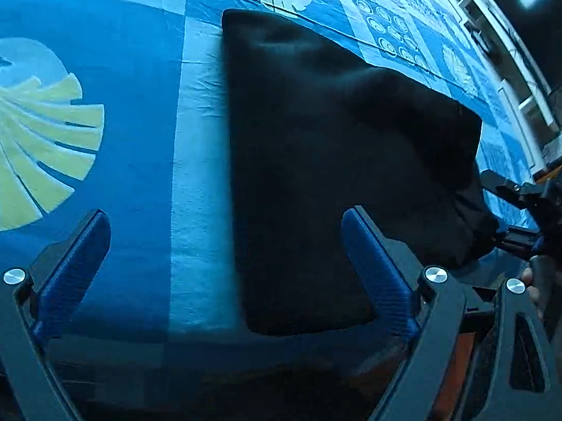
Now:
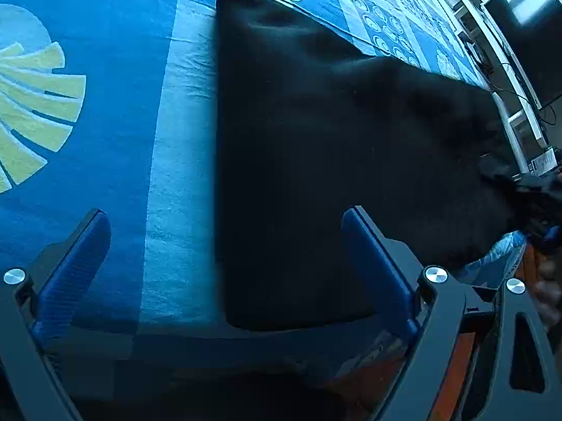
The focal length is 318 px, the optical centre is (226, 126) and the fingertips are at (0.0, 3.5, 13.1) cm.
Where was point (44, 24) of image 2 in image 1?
[58, 56]
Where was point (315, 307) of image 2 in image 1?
[329, 310]
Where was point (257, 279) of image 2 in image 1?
[275, 287]
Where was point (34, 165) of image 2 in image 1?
[62, 194]
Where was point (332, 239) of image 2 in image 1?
[336, 242]
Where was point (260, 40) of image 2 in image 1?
[266, 58]
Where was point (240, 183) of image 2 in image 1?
[256, 198]
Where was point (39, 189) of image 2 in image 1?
[69, 216]
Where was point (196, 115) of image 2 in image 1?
[211, 135]
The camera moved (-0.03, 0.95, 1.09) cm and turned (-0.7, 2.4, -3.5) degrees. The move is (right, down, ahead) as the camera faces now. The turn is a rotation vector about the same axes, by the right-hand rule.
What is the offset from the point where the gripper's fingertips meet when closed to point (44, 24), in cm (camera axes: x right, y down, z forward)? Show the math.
In image 1: (58, 56)
Lens distortion: too large to triangulate
Depth by eye ≈ 17.5 cm
Right of the camera ≈ -11.9 cm
Down from the camera ≈ -6.6 cm
Offset = (right, down, depth) - fingertips = (-11.9, -6.6, 17.5) - (0.0, 3.5, 13.1) = (-11.9, -10.1, 4.4) cm
Between the fingers? no
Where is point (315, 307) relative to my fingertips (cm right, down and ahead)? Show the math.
In image 1: (329, 310)
Lens distortion: too large to triangulate
Depth by eye ≈ 12.9 cm
Right of the camera ≈ 4.2 cm
Down from the camera ≈ 8.6 cm
Offset = (right, down, depth) - fingertips = (4.2, 8.6, 12.9) - (0.0, 3.5, 13.1) = (4.2, 5.1, -0.2) cm
Between the fingers? no
